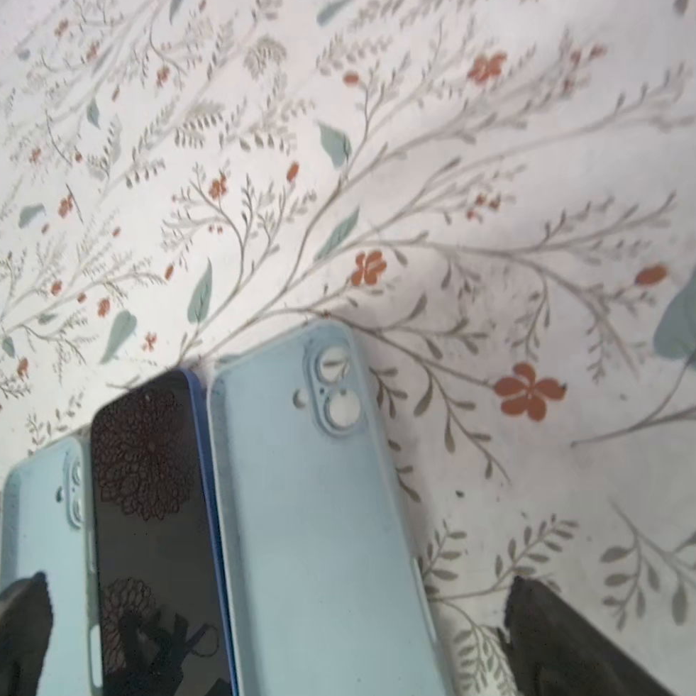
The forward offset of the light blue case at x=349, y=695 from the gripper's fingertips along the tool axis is 3.0 cm.
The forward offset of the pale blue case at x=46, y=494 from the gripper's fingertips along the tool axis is 14.0 cm.
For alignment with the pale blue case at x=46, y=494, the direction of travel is left.
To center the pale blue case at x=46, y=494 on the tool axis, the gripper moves 12.9 cm left and 10.7 cm down.
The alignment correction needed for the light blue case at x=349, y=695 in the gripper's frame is 2.4 cm right and 8.6 cm down.
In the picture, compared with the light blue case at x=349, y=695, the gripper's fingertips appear higher.
